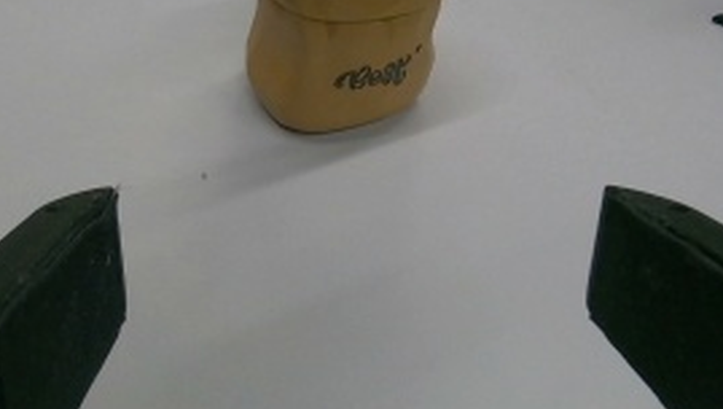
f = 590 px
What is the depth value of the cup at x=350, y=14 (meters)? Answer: The depth is 0.216 meters.
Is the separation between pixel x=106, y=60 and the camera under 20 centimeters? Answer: no
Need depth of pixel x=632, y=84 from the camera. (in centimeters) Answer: Close to 30.7 centimeters.
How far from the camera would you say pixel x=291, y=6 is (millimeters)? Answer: Pixel x=291, y=6 sits about 215 millimeters away.
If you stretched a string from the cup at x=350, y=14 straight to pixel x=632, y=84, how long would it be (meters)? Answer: ~0.167 meters
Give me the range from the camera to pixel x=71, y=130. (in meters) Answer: 0.247 meters or so.
